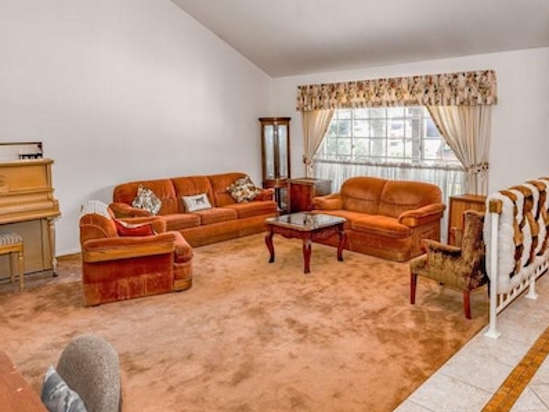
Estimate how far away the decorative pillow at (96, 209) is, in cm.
430.9
